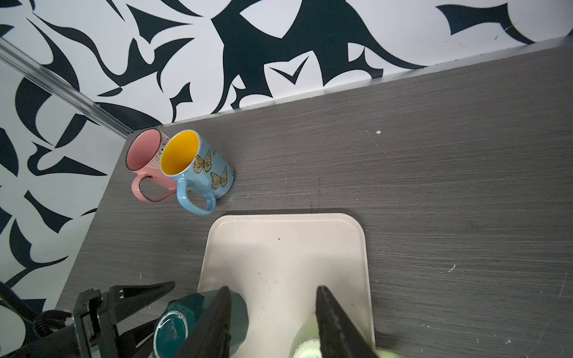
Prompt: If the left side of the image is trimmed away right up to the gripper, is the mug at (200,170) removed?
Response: yes

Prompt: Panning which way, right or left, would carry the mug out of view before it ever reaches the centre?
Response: right

